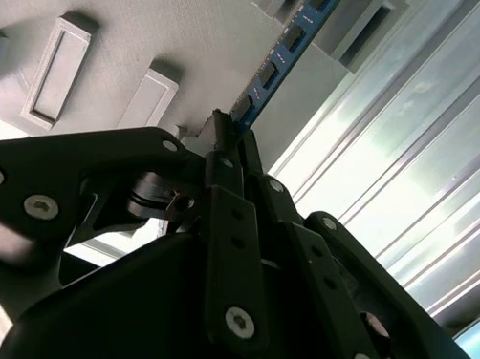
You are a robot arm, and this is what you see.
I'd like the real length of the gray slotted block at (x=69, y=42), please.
0.060 metres.

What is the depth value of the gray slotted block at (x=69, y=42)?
0.179 metres.

